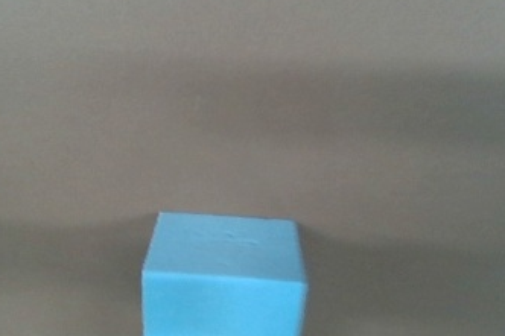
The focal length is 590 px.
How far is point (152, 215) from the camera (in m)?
0.274
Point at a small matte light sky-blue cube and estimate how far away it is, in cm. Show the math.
Pixel: (224, 282)
Edges: (144, 309), (301, 319)
Size in pixels = √((301 − 144)² + (319 − 309)²) = 157 px
Physical size ≈ 5.9 cm
Distance = focal length × physical size ÷ size in pixels = 590 × 5.9 ÷ 157 = 22.2 cm
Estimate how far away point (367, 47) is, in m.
0.248
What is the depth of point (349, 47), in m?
0.249
